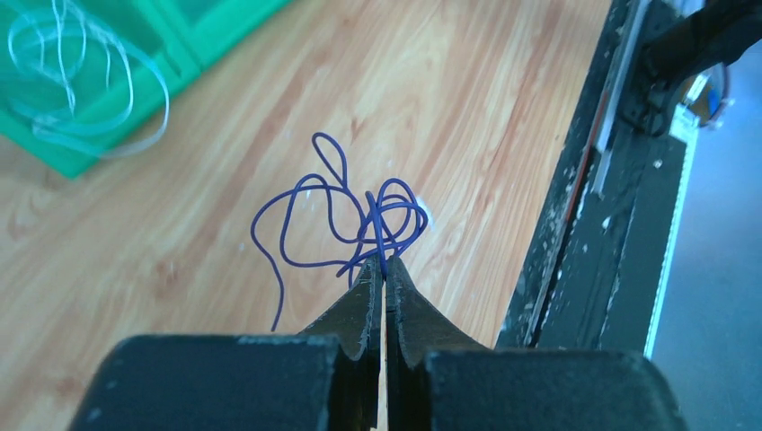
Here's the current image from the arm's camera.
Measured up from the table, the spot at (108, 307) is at 0.0 cm.
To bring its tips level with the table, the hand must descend 18.1 cm.
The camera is 32.5 cm above the table.
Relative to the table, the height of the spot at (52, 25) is 1.6 cm.
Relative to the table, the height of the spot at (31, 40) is 1.7 cm.
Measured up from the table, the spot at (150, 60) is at 5.0 cm.
